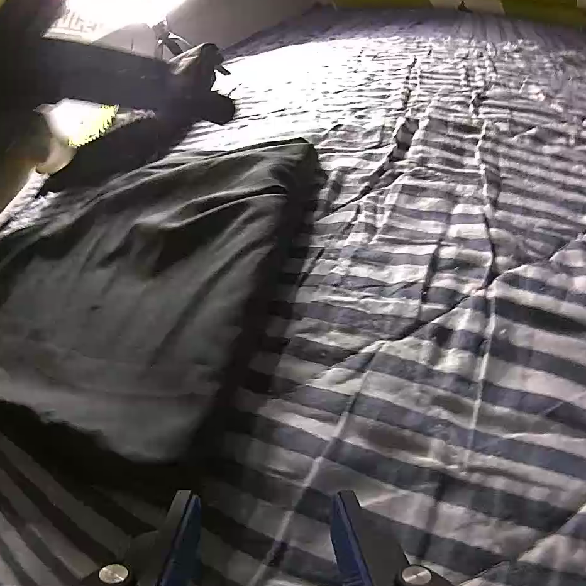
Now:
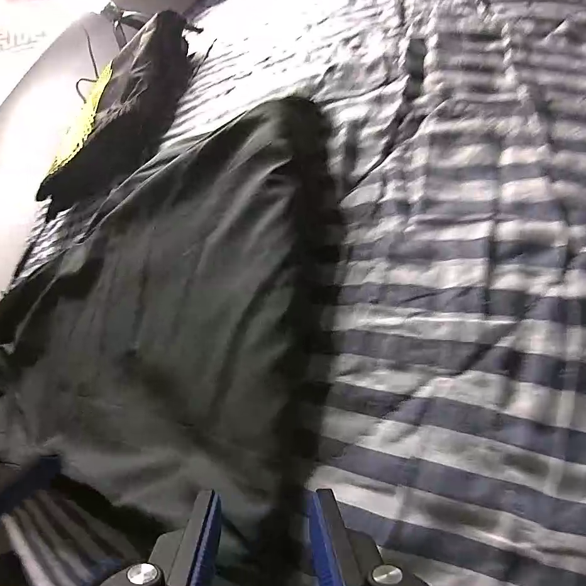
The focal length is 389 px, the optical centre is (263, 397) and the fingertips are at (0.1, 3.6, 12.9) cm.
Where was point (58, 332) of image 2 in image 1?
[24, 285]
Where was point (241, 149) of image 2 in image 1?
[243, 171]
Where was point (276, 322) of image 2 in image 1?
[243, 297]
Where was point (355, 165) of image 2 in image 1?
[337, 197]
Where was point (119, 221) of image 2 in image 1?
[114, 203]
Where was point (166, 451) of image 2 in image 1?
[112, 385]
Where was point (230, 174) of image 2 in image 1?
[228, 187]
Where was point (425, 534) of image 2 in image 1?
[362, 454]
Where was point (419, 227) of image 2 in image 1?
[379, 242]
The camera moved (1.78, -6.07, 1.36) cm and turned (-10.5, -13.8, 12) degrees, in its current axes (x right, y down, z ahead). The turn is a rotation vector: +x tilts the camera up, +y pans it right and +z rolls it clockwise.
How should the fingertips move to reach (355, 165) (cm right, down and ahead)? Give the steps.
Same point in image 1: (337, 197)
Lens distortion: noticeable, but triangulation still works here
Without the rotation = (337, 197) rotated by (10.5, 13.8, -12) degrees = (395, 52)
Disparity in y = 52 − 165 = -113 px
Pixels from centre = 52 − 397 = -345 px
Depth = (focal length × move down − pixels from centre × move ahead) / disparity = (389 × (-6.07) − (-345) × 1.36) / (-113) = (-2361.23 − (-469.2)) / (-113) = -1892.03 / (-113) = 16.7 cm
Right of the camera ≈ 4.7 cm
Down from the camera ≈ -11.8 cm
Offset = (right, down, depth) − fingertips = (4.7, -11.8, 16.7) − (0.1, 3.6, 12.9) = (4.6, -15.4, 3.8) cm
Would closing now pinch that exact spot? no
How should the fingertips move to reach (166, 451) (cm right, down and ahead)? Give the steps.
Same point in image 1: (112, 385)
Lens distortion: small
Without the rotation = (112, 385) rotated by (10.5, 13.8, -12) degrees = (204, 337)
Disparity in y = 337 − 451 = -114 px
Pixels from centre = 337 − 397 = -60 px
Depth = (focal length × move down − pixels from centre × move ahead) / disparity = (389 × (-6.07) − (-60) × 1.36) / (-114) = (-2361.23 − (-81.6)) / (-114) = -2279.63 / (-114) = 20.0 cm
Right of the camera = (x − centre x) × depth / focal length = (166 − 263) × 20.0 / 389 = -5.0 cm
Down from the camera = (y − centre y) × depth / focal length = (451 − 397) × 20.0 / 389 = 2.8 cm
Offset = (right, down, depth) − fingertips = (-5.0, 2.8, 20.0) − (0.1, 3.6, 12.9) = (-5.1, -0.8, 7.1) cm
Would closing now pinch that exact spot? no
